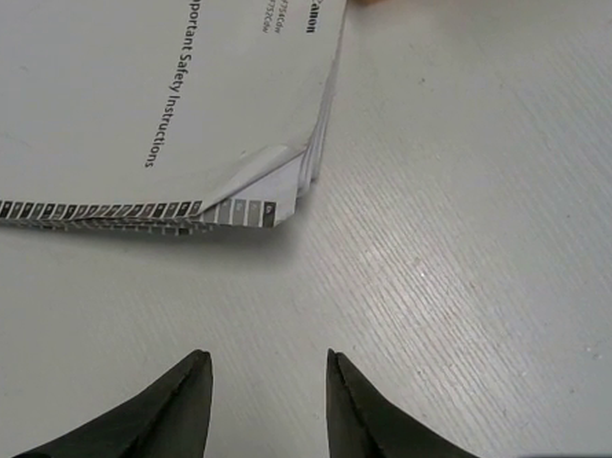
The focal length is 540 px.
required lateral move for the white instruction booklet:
left
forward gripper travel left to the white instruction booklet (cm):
23
